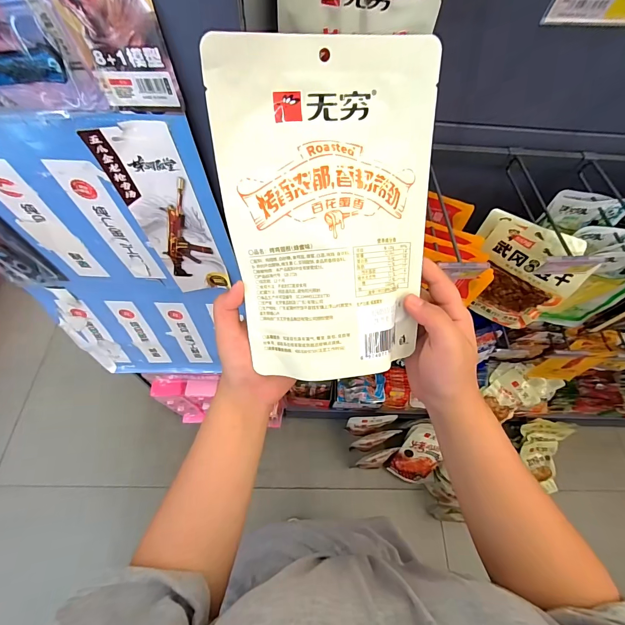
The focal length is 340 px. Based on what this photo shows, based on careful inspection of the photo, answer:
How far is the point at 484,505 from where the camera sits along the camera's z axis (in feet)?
0.983

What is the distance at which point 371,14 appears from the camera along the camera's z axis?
35.3cm

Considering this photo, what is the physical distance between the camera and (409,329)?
31.3cm

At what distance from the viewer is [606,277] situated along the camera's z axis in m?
0.641

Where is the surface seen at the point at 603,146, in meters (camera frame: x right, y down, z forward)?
(0.543, -0.310, 0.643)

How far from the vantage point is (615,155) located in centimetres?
64.7

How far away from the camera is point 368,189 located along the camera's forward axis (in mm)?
262

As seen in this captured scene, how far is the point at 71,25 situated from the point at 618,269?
0.812 meters

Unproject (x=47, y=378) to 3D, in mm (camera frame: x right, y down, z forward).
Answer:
(-1029, 257, 1338)

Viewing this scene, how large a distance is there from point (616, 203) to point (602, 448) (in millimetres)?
1238

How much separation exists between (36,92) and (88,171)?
0.078 metres

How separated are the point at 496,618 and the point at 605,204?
0.715 meters

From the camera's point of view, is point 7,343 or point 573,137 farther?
point 7,343

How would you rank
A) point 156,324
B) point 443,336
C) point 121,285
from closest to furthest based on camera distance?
point 443,336 → point 121,285 → point 156,324

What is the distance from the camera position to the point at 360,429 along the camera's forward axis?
1202 mm

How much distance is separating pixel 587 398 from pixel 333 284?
1335 mm

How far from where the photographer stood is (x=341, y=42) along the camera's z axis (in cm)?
23.8

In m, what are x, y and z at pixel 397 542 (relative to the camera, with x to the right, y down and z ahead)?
(0.132, 0.356, 0.534)

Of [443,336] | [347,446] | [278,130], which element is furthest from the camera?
[347,446]

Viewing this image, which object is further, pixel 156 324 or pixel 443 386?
pixel 156 324

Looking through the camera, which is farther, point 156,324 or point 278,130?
point 156,324

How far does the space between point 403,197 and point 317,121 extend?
0.291 ft

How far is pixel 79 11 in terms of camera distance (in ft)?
0.778
